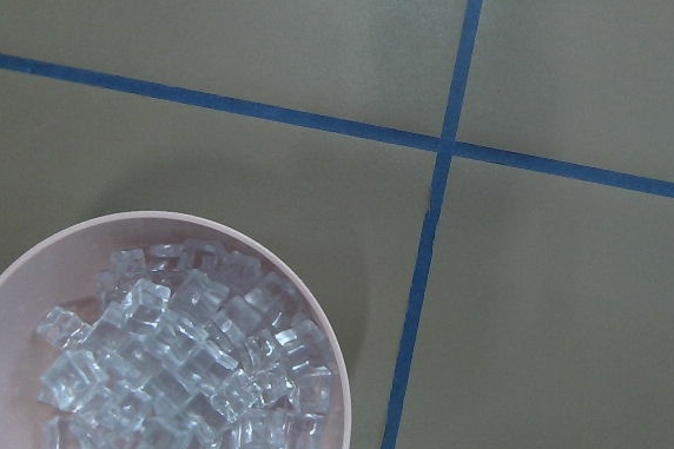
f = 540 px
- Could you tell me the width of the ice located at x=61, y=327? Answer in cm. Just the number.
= 2.5
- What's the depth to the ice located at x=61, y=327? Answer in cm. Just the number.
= 31.5
